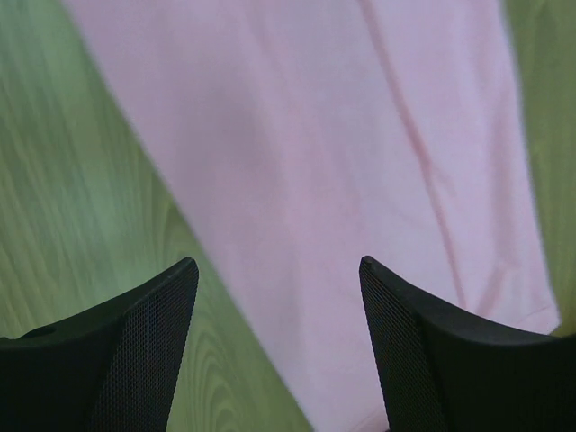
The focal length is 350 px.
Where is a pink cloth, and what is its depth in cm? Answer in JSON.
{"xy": [320, 134], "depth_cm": 22.6}
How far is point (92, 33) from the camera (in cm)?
18.1
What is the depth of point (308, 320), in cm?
26.0
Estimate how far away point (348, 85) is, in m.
0.223
